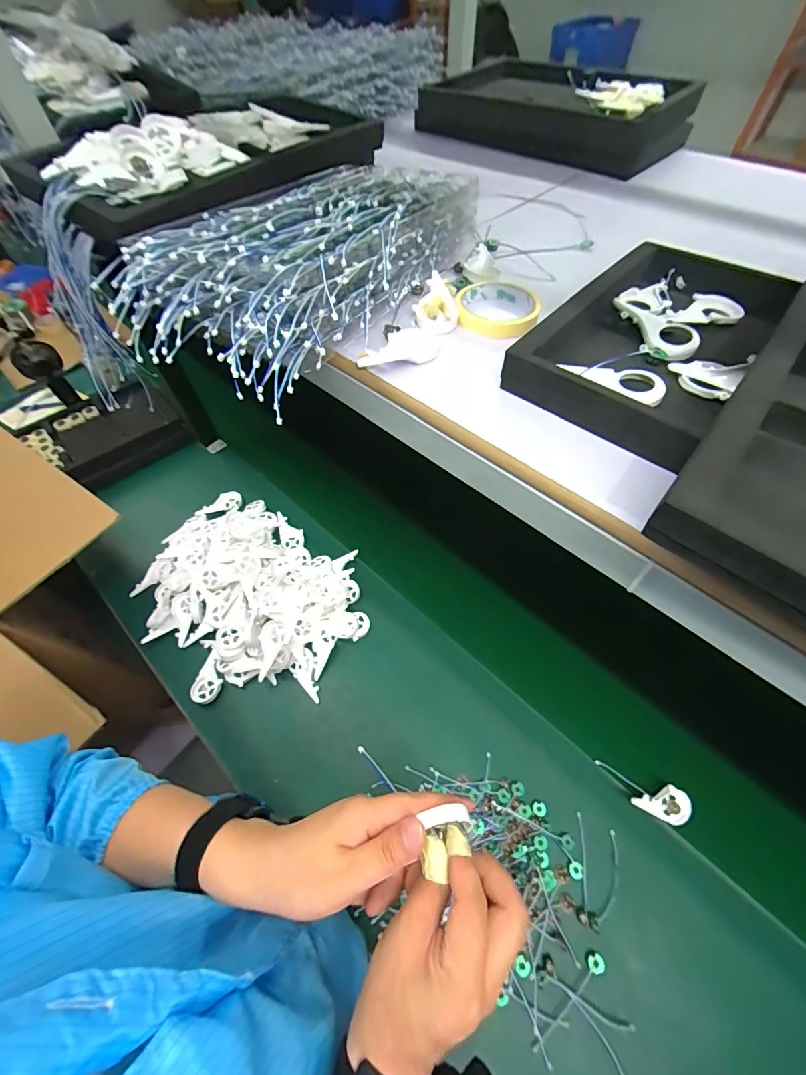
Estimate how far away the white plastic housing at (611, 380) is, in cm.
34.4
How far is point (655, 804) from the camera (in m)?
0.541
